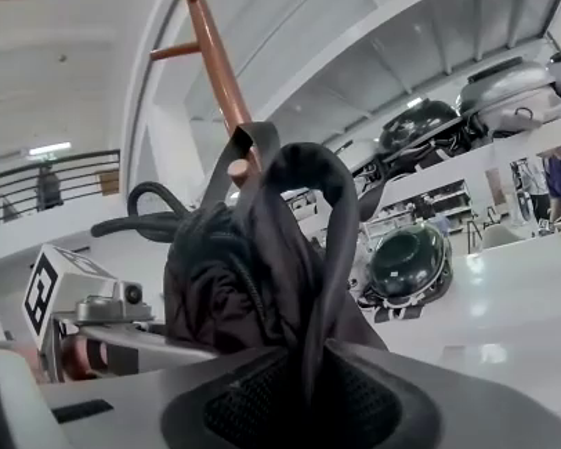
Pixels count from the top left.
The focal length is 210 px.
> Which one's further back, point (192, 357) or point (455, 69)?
Point (455, 69)
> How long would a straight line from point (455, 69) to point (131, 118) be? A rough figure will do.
2.49 m
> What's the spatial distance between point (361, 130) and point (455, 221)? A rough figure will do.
4.81 m
